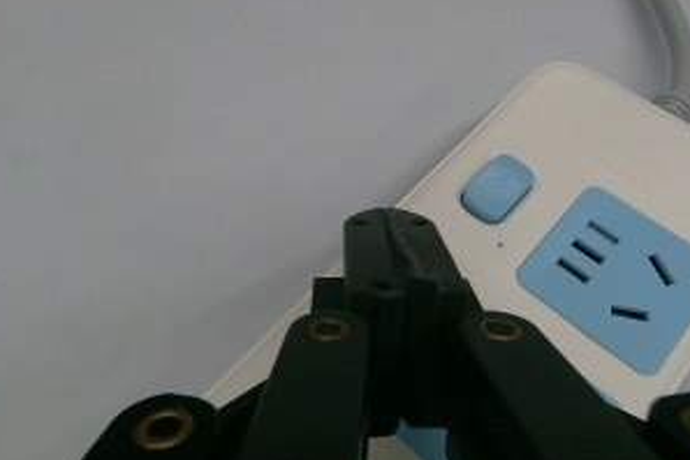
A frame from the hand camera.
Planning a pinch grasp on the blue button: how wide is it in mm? 11mm
